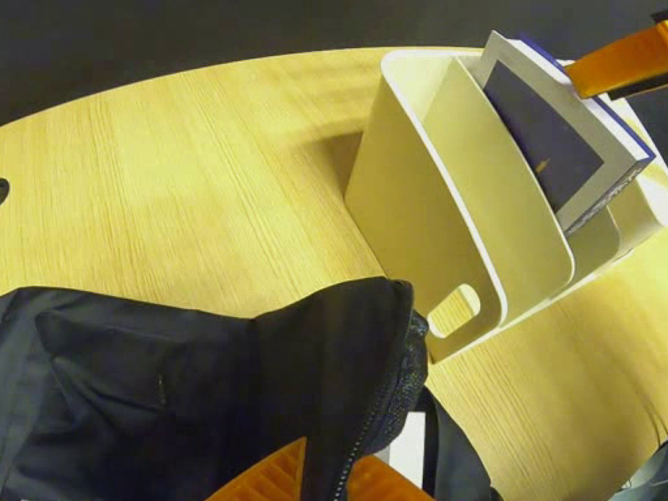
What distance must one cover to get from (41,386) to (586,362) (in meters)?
0.53

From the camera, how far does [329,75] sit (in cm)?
57.3

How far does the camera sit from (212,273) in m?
0.38

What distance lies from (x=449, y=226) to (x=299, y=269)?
162mm

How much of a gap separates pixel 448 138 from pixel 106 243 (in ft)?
1.16

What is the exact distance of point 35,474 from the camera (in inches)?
7.84

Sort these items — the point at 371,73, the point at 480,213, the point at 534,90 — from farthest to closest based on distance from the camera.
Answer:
the point at 371,73, the point at 480,213, the point at 534,90

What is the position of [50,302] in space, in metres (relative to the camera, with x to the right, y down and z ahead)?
(-0.227, 0.042, 0.277)

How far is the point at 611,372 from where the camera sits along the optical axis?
1.270 feet

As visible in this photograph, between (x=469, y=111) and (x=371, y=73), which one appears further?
(x=371, y=73)

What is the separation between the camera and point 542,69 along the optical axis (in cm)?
27.0

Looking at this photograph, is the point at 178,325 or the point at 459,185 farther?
the point at 459,185

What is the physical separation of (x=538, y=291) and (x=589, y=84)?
0.652ft

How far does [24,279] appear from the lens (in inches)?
13.46

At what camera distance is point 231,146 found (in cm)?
46.8

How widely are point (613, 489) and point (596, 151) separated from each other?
397mm

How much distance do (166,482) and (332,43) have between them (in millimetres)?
678

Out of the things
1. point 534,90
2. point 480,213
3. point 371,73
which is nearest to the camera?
point 534,90

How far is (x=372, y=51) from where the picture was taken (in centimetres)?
63.2

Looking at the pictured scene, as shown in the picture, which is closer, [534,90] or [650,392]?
[534,90]

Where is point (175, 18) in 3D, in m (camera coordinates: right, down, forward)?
(-0.194, -0.339, 0.427)

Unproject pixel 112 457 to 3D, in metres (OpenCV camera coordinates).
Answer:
(-0.160, 0.165, 0.235)

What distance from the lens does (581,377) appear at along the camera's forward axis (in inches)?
14.88
